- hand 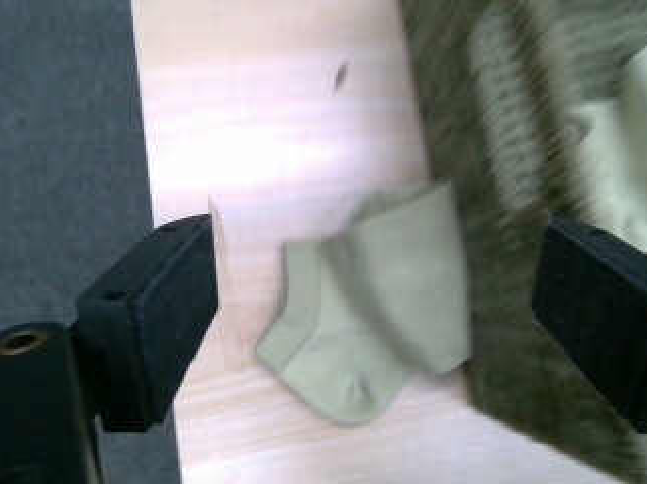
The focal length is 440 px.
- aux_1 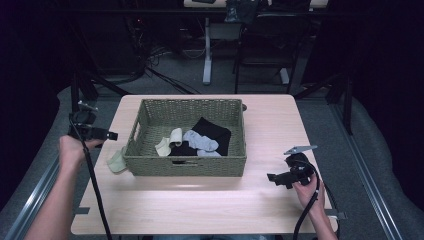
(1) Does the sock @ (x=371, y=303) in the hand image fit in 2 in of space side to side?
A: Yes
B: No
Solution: B
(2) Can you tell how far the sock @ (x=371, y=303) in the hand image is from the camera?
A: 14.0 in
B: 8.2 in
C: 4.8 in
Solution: B
